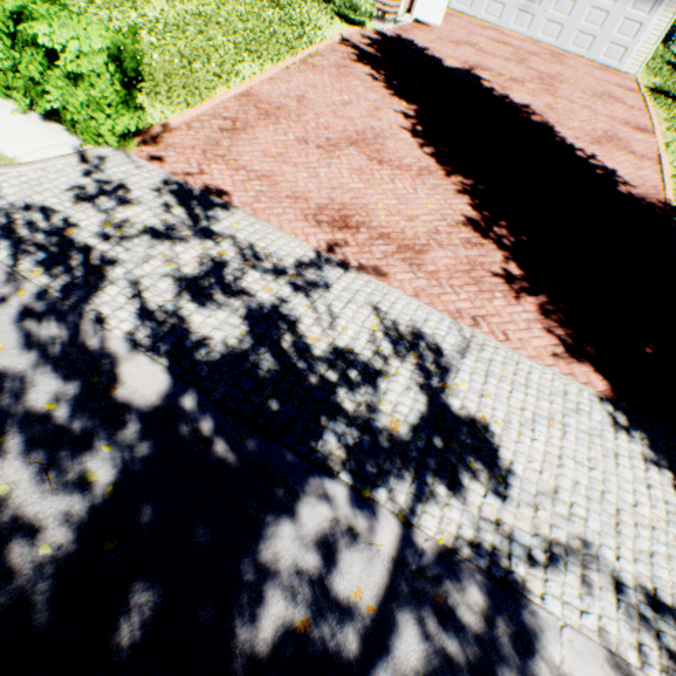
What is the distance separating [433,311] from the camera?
21.8ft

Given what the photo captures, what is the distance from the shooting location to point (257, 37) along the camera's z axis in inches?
468

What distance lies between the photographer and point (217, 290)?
5709 mm

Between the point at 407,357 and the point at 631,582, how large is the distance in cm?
320

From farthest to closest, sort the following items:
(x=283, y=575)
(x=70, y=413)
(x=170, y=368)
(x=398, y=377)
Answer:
(x=398, y=377)
(x=170, y=368)
(x=70, y=413)
(x=283, y=575)

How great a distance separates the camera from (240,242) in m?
6.63

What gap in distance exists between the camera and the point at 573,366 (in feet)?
21.4

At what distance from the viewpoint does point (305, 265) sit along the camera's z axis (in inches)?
261

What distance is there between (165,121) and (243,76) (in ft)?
10.3

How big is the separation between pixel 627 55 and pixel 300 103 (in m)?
18.2

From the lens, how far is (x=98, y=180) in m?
6.76

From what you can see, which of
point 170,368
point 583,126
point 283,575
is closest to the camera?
point 283,575

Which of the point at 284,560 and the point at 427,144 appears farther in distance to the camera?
the point at 427,144

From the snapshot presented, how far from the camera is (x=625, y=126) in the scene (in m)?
13.5

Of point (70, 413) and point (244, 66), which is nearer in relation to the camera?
point (70, 413)

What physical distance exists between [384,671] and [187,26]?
14125mm

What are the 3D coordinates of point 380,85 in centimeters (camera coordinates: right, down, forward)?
(113, -675, 1158)

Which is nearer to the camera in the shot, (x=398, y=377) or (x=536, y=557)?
(x=536, y=557)

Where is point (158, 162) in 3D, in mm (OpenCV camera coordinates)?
(-3215, -3142, 7714)

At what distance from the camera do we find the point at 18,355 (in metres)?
4.41

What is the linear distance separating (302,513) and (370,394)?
5.30 ft

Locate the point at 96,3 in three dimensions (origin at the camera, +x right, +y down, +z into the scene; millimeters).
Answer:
(-6330, -8773, 11180)

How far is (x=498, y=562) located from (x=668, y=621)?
5.45 feet
